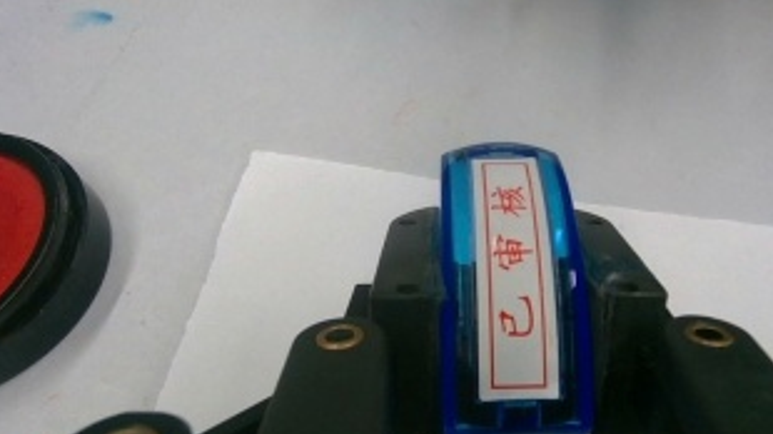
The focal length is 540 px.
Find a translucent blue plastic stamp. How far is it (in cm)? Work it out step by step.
Location: (517, 360)
Edge pixels: (445, 318), (587, 318)
Apparent span = 587 - 445 = 142 px
Real span ~ 2.3 cm
Distance = focal length * real span / apparent span = 540 * 2.3 / 142 = 8.7 cm
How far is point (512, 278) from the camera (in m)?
0.087
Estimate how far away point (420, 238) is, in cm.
9.9
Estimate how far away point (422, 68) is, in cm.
16.7
